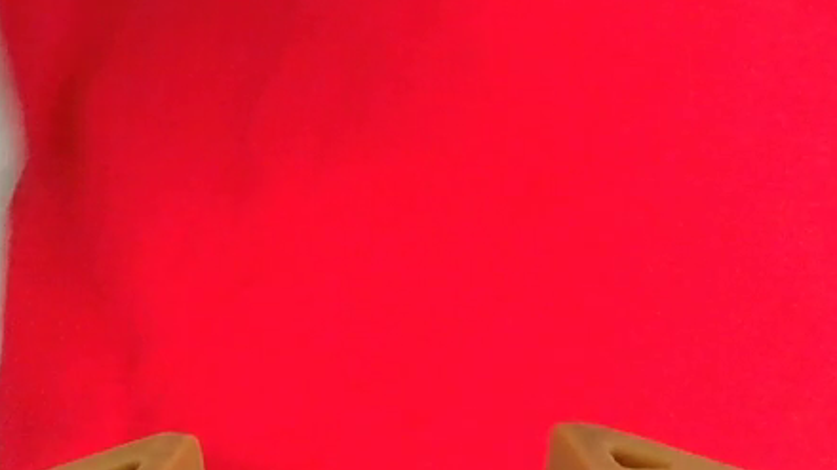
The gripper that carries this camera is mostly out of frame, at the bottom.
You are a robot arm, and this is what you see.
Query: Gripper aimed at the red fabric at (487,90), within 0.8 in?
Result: Nope
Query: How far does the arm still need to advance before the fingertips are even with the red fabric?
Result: About 5 in
